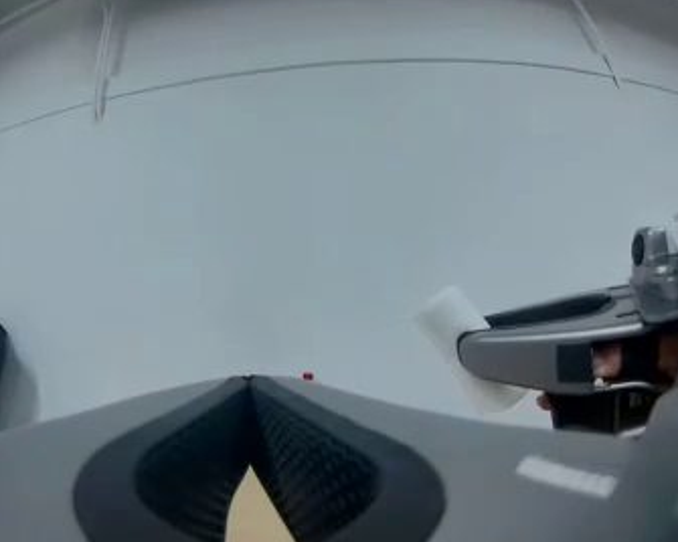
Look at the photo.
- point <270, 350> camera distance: 100.3 cm
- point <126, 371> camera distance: 93.9 cm
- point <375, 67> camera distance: 117.7 cm
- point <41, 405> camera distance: 87.1 cm
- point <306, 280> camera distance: 104.1 cm
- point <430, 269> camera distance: 108.9 cm
